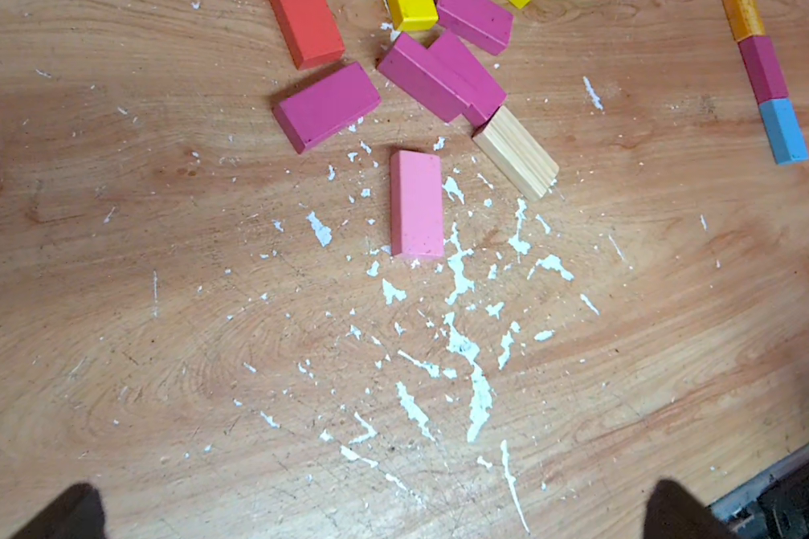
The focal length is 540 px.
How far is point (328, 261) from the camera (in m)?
0.307
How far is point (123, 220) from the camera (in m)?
0.270
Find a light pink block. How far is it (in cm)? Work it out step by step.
Pixel: (415, 168)
Edges: (416, 152), (418, 258)
Span in the image = sqrt((418 - 416)**2 + (258 - 152)**2) = 106 px
Physical span ~ 6.1 cm
Distance from the camera = focal length * physical span / span in the image = 540 * 6.1 / 106 = 31.1 cm
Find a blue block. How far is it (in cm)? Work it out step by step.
Pixel: (779, 121)
Edges: (773, 99), (793, 162)
Span in the image = sqrt((793 - 773)**2 + (162 - 99)**2) = 66 px
Physical span ~ 5.7 cm
Distance from the camera = focal length * physical span / span in the image = 540 * 5.7 / 66 = 46.6 cm
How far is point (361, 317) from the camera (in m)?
0.307
